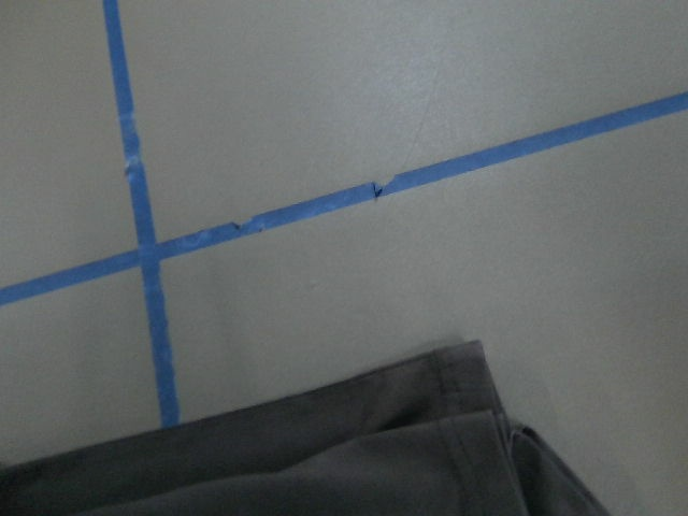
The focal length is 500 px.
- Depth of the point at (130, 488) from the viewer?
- 22.4 centimeters
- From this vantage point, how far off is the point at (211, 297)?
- 25.3 centimeters
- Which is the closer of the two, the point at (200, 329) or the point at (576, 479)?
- the point at (576, 479)
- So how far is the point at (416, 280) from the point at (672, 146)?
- 15.4 centimeters
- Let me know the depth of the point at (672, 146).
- 26.0 centimeters
